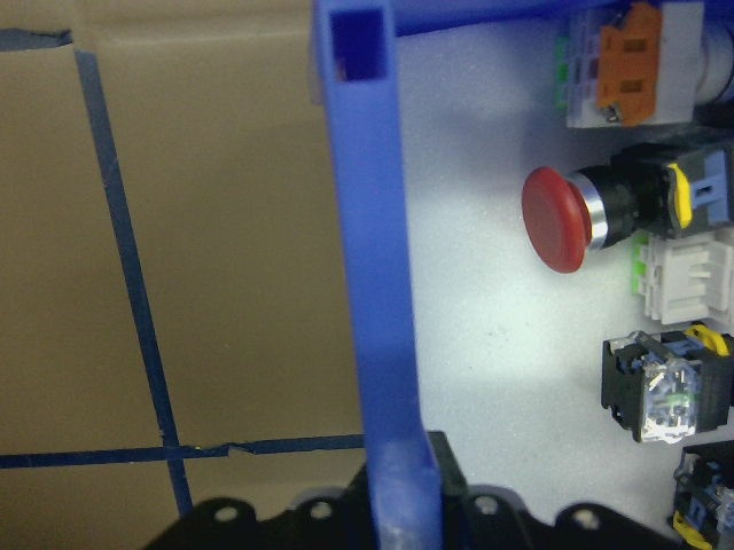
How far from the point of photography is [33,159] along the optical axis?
0.275 metres

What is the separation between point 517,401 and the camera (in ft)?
0.748

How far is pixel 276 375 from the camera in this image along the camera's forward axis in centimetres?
31.5

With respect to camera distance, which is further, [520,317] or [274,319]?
[274,319]

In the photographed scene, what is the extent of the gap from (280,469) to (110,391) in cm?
11.3

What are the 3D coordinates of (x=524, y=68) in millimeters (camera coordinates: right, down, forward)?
(53, -71, 183)

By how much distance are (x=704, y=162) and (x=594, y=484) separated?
0.504ft

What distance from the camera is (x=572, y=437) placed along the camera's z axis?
0.234 m

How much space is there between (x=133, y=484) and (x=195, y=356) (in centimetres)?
10.2

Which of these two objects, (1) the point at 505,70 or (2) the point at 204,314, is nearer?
(1) the point at 505,70

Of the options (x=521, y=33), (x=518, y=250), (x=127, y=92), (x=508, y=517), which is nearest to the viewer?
(x=508, y=517)

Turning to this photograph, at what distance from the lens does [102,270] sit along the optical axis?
29.4 centimetres

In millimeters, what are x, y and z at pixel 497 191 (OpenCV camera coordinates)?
(47, -31, 198)

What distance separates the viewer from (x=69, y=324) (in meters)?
0.304

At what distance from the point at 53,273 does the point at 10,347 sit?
0.056 m

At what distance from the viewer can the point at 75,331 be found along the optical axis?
12.00 inches

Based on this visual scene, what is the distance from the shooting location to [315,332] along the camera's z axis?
306mm

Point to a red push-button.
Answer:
(561, 221)
